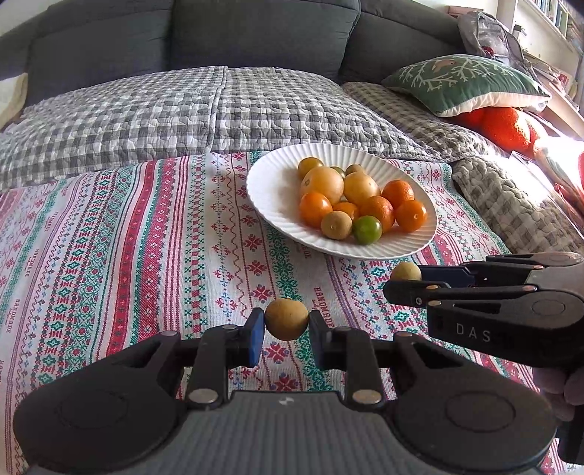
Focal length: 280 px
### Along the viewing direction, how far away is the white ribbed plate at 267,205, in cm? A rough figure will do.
26

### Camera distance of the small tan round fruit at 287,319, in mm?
142

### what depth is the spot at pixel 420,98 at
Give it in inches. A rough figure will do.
22

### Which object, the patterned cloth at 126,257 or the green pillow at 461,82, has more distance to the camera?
green pillow

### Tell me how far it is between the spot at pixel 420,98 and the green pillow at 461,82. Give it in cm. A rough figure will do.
12

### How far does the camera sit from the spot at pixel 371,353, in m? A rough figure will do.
0.08

